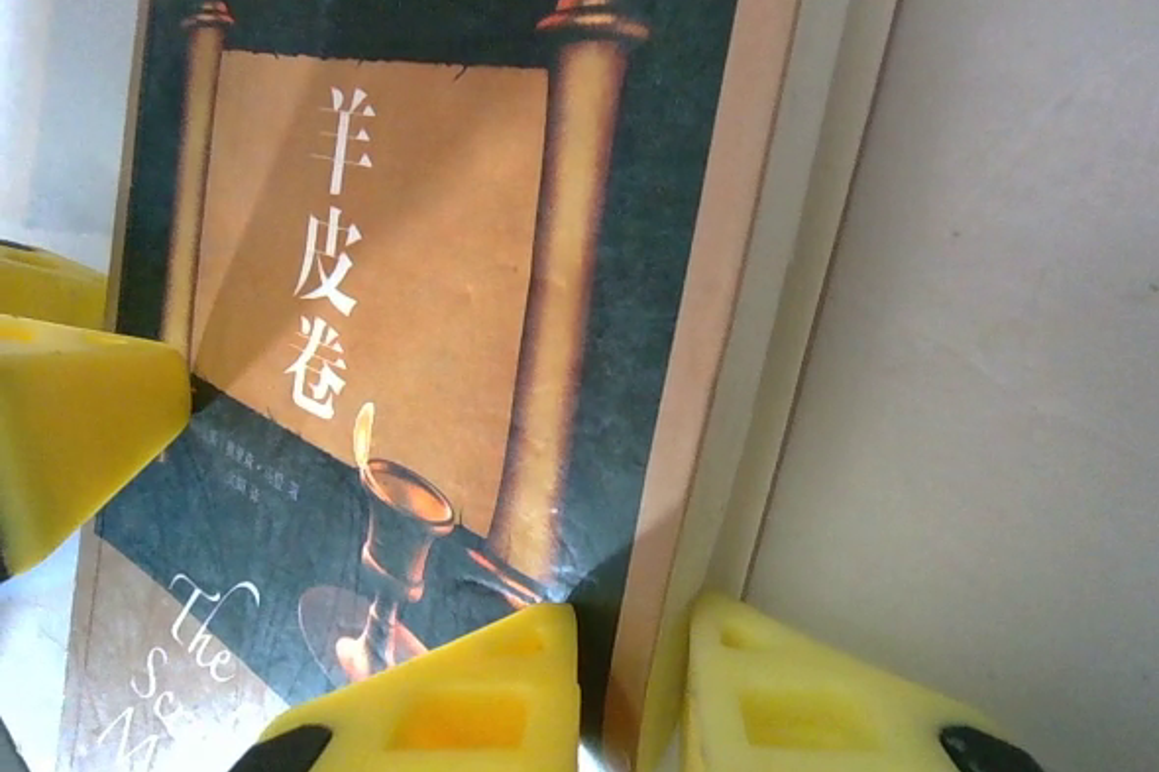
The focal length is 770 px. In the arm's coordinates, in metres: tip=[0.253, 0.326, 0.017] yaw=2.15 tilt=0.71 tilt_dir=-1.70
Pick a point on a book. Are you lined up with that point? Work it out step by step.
Book: pixel (468, 152)
Spot straight below the gripper: (635, 643)
Gap right in the image ≈ -0.024 m
Gap up in the image ≈ 0.061 m
Image right, in the arm's axes = (cos(yaw), sin(yaw)) = (cos(2.15), sin(2.15)) = (-0.547, 0.837)
Image up, in the arm's axes = (-sin(yaw), cos(yaw)) = (-0.837, -0.547)
Move = gap right * image right + gap up * image up = -0.024 * (-0.547, 0.837) + 0.061 * (-0.837, -0.547) = (-0.038, -0.053) m
Goal = tip + move = (0.253, 0.326) + (-0.038, -0.053) = (0.215, 0.273) m
Length of the move = sqrt((-0.038)^2 + (-0.053)^2) = 0.065 m
Lined up (within 0.02 m)? 0.065 >= 0.02, so no
